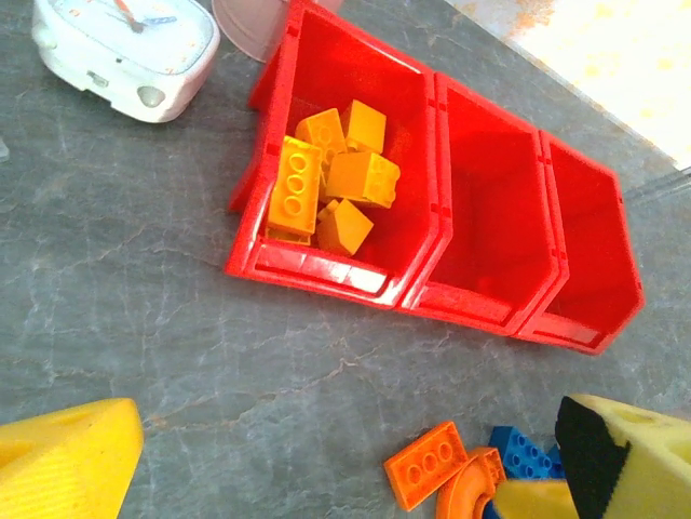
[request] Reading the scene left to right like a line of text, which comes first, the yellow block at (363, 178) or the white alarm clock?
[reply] The white alarm clock
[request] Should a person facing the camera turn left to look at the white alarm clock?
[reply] No
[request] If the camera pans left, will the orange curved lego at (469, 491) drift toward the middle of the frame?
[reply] No
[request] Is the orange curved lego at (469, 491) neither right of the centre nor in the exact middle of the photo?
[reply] No
